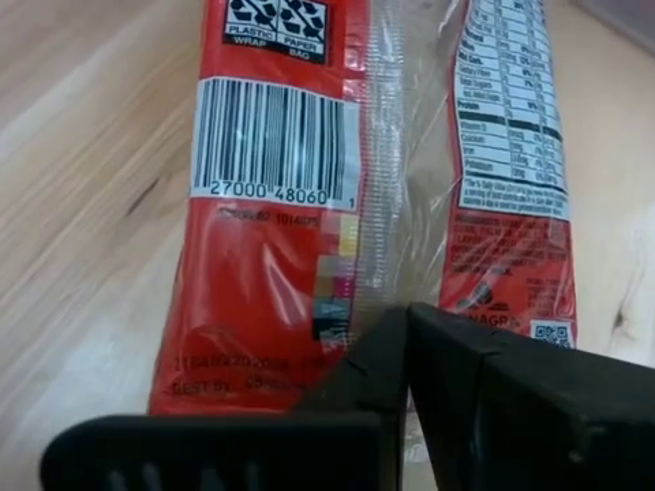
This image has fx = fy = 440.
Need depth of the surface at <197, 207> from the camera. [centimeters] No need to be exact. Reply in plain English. From where the picture was taken, the surface at <197, 207> is about 10 centimeters away.
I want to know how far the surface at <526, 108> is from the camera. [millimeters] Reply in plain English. The surface at <526, 108> sits 119 millimeters from the camera.
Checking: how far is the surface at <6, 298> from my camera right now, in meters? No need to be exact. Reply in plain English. From the lens, the surface at <6, 298> is about 0.10 meters away.
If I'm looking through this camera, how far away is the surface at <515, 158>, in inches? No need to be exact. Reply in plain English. Along the camera's viewing axis, the surface at <515, 158> is 5 inches out.
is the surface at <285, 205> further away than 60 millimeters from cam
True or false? true
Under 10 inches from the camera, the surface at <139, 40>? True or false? true
